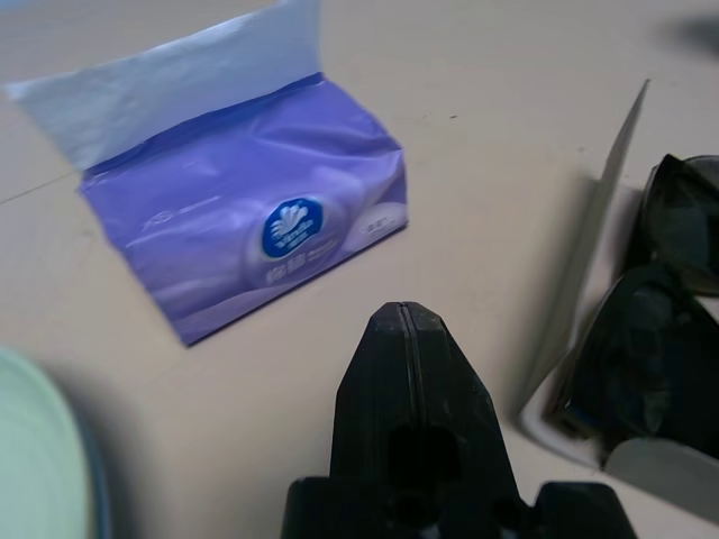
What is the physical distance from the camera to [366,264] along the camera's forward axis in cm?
20.2

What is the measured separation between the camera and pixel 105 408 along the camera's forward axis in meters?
0.167

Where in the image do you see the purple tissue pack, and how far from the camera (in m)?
(258, 224), 0.161 m

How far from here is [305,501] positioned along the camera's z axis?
6.1 centimetres

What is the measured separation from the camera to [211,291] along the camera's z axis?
0.165 meters

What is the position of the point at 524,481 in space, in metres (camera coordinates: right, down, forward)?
(0.049, 0.063, 0.132)

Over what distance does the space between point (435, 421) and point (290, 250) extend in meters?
0.112

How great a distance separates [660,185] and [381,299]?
0.128 meters

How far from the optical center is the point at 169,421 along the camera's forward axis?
0.525 ft

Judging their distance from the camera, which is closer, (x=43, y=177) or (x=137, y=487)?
(x=137, y=487)

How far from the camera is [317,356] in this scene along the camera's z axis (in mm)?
172

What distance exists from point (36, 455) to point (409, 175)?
202mm

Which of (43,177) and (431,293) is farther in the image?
(43,177)

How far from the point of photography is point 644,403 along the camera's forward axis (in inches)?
4.88

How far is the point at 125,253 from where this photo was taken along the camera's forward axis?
145 mm

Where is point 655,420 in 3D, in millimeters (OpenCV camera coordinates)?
(81, 41, 121)

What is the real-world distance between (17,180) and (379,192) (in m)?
0.268
